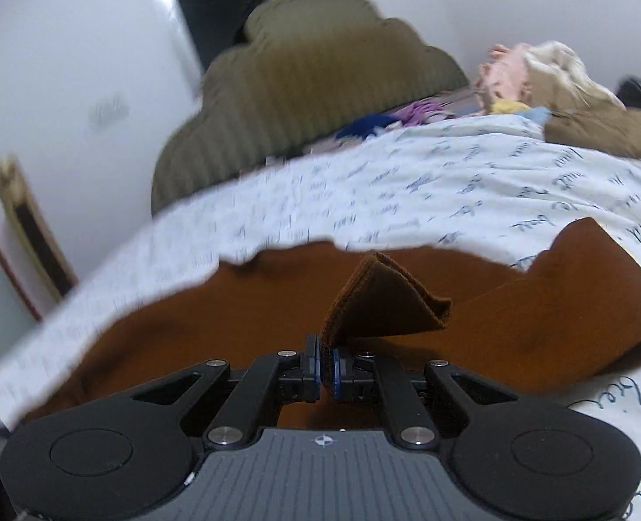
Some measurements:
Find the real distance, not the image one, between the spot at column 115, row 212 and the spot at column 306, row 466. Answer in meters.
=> It's about 1.444 m.
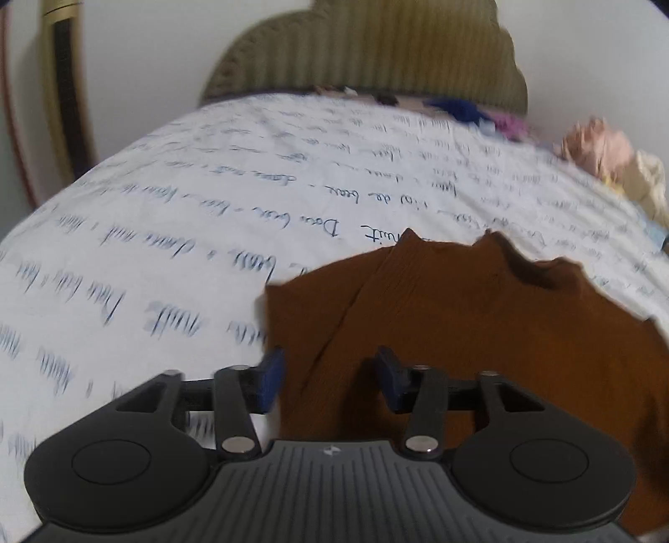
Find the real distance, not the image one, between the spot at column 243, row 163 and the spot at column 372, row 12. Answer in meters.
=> It's about 1.124 m.
